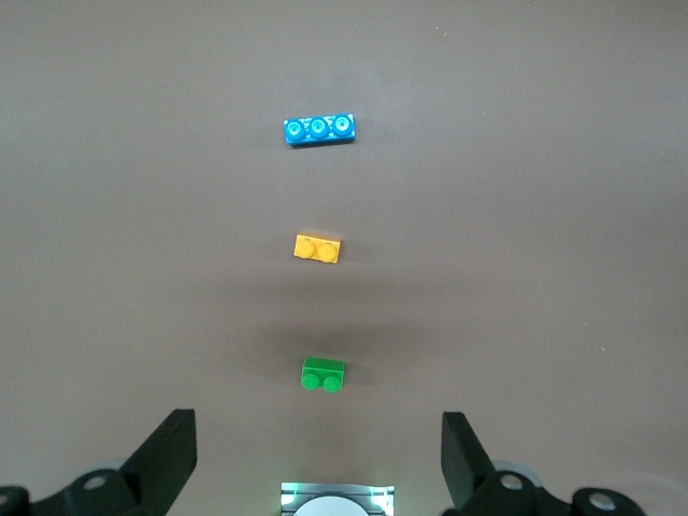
**From where this photo was taken, how far away is point x=658, y=198 in meters? Digits only.**
0.609

**Give me the depth of point x=663, y=69. (Unit: meters) Digits only.**
0.572

**What depth would a depth sensor at the camera report for point x=69, y=231 in meters? Digits only.**
0.627

